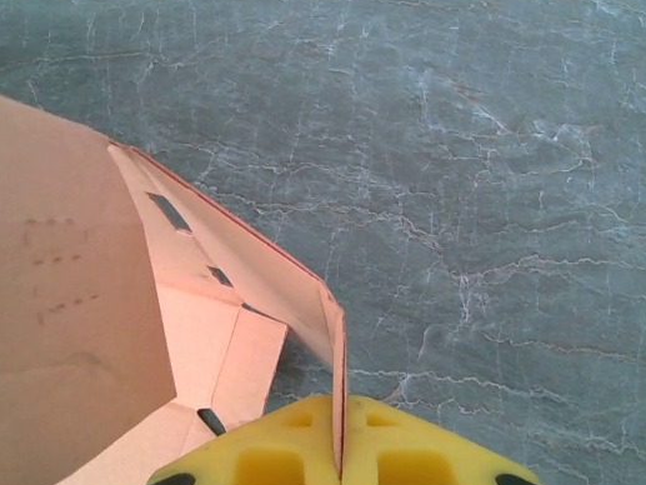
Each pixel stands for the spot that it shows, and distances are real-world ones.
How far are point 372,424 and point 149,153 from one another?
0.555 ft

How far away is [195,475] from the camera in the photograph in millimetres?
64

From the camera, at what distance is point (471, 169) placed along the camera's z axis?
20.4 cm

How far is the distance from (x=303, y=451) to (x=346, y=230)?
131 millimetres

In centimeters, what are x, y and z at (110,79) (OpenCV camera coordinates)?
(-9.7, -7.4, 22.5)

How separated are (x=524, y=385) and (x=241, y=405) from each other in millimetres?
101

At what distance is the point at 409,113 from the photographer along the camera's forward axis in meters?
0.215

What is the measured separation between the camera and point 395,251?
19.3 centimetres

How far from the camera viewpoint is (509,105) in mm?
215

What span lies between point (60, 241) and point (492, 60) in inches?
8.10

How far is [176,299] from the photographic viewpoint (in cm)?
17.4

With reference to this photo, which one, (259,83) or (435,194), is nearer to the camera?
(435,194)

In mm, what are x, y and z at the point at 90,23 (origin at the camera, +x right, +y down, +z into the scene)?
(-112, -106, 237)

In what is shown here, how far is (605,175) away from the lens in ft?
0.662

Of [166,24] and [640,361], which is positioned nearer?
[640,361]

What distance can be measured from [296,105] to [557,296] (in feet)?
0.444

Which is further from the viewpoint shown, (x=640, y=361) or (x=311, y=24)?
(x=311, y=24)

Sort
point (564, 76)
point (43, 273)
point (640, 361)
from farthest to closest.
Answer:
point (564, 76) → point (640, 361) → point (43, 273)

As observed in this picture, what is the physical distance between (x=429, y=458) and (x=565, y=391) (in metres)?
0.127

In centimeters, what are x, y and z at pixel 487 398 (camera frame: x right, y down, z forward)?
(5.9, 5.6, 17.3)

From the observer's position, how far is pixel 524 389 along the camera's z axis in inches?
6.82

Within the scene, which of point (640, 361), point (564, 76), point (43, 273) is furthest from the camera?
point (564, 76)

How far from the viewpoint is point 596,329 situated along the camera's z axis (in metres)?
0.180
